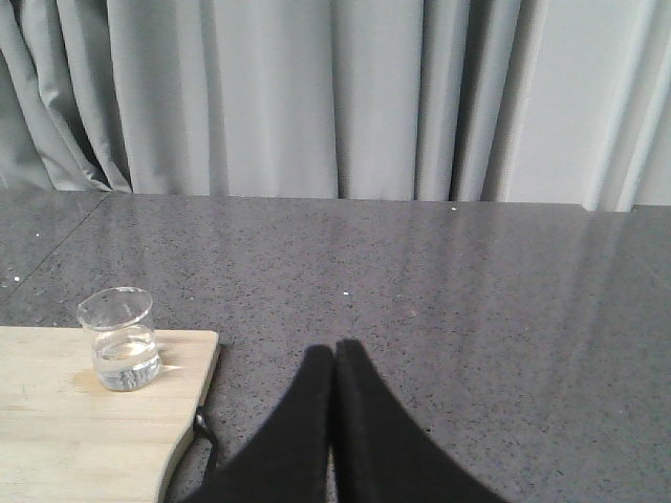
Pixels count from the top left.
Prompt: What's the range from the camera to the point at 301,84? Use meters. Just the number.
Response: 0.657

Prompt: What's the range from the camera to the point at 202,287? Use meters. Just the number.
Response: 0.521

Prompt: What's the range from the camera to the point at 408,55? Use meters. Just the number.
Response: 0.641

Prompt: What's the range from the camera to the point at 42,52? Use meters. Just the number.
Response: 0.618

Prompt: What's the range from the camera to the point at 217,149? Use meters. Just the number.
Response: 0.731

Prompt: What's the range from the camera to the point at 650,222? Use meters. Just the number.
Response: 0.698

